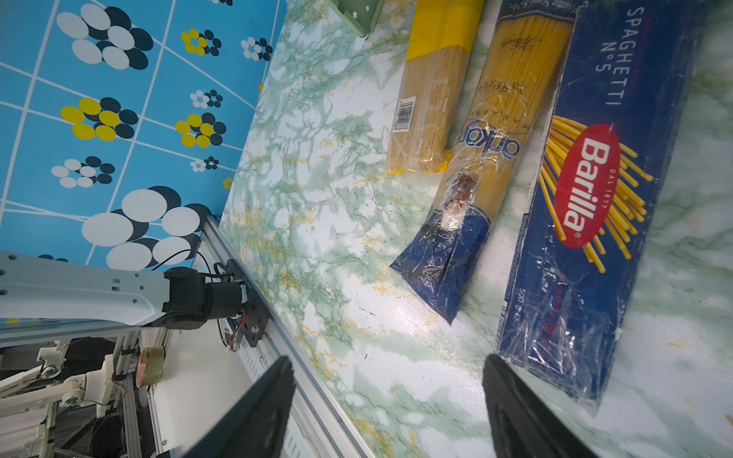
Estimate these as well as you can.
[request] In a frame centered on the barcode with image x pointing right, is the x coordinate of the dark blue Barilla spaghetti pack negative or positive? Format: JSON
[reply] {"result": "positive"}
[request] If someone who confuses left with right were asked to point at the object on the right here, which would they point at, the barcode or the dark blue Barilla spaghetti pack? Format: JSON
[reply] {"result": "the barcode"}
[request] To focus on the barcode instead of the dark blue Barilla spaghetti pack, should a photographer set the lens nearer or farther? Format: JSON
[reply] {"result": "farther"}
